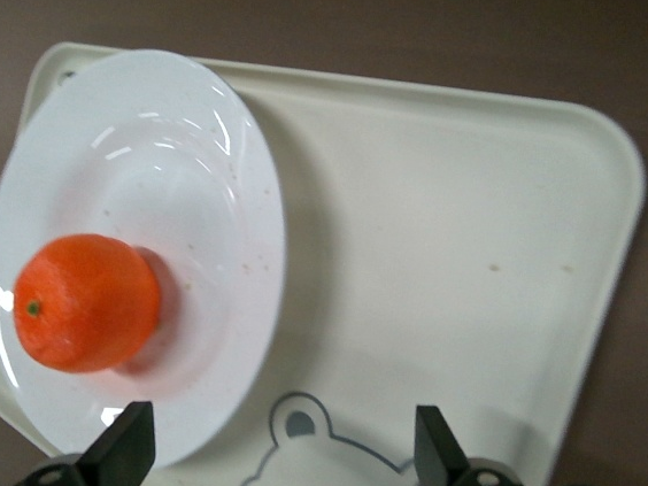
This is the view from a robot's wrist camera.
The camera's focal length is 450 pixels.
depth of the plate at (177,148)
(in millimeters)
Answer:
About 243 mm
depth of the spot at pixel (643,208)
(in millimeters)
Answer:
About 169 mm
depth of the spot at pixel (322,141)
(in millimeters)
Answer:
About 226 mm
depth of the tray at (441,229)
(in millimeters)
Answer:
About 197 mm
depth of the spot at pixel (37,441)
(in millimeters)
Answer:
About 302 mm
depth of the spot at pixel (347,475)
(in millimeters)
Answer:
About 204 mm
